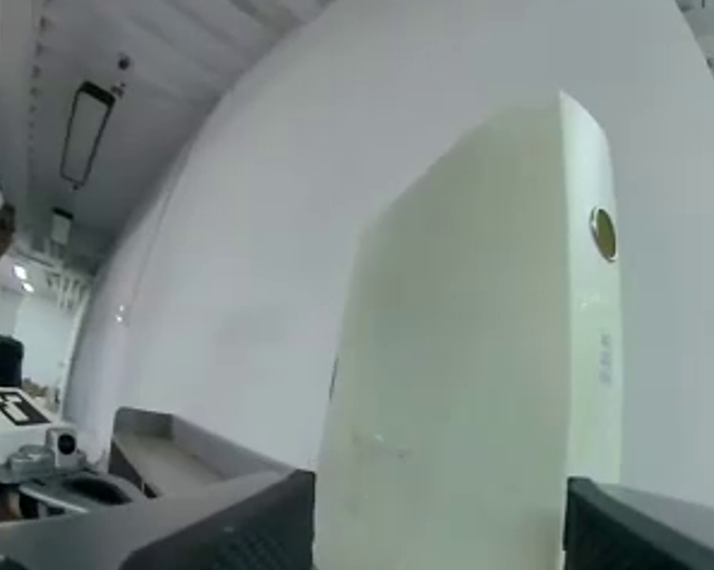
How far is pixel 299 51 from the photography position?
1.147 m

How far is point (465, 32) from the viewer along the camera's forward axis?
51.1cm

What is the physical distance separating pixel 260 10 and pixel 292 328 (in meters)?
1.608

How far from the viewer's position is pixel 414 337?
0.168 metres

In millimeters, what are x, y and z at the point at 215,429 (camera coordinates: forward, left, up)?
(635, 264, -255)

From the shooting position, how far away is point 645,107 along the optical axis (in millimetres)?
260

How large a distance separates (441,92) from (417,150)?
0.350ft

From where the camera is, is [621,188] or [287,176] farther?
[287,176]

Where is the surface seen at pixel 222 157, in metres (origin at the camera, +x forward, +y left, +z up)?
(1.256, 0.480, 0.441)

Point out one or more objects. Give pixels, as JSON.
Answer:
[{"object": "panel", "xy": [467, 414]}]

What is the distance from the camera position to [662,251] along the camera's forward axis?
0.218 meters

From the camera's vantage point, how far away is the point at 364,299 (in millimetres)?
229

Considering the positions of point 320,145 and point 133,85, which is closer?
point 320,145

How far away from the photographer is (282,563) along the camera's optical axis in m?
0.074

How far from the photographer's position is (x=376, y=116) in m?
0.592

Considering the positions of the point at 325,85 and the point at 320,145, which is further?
the point at 325,85

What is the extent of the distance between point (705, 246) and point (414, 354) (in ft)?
0.794

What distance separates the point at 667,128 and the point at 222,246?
89.0 centimetres
